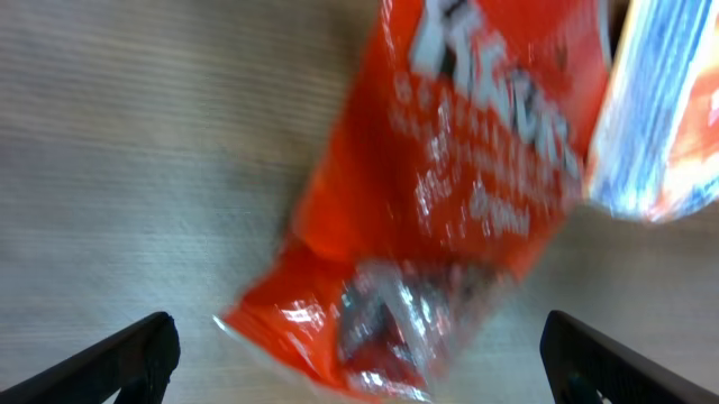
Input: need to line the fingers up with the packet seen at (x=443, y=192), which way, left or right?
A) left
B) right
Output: B)
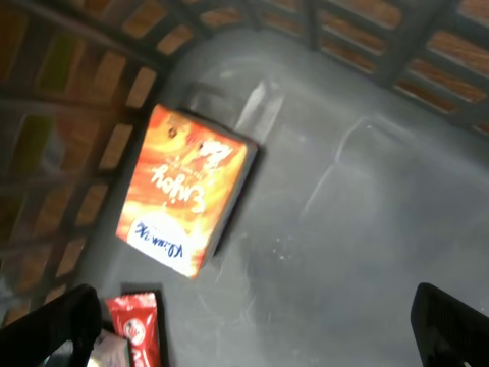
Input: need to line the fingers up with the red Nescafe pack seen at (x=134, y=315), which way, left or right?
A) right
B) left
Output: B)
